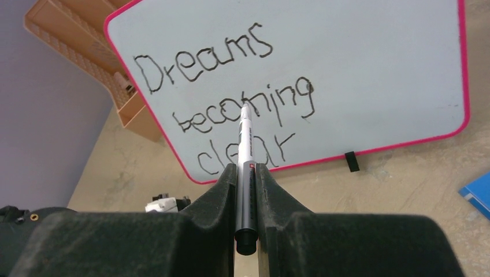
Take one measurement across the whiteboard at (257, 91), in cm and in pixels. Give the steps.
Real size ~ 43.1 cm
Edges: (140, 91), (467, 91)
Size in pixels = 467 - 140 = 327 px
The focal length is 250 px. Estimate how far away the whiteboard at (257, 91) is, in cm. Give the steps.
Distance from the camera = focal length * real size / size in pixels = 250 * 43.1 / 327 = 33.0 cm
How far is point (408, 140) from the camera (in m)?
0.32
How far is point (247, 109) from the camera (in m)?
0.20
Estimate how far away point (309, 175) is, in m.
0.40
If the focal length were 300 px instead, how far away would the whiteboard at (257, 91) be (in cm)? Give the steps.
Distance from the camera = focal length * real size / size in pixels = 300 * 43.1 / 327 = 39.5 cm
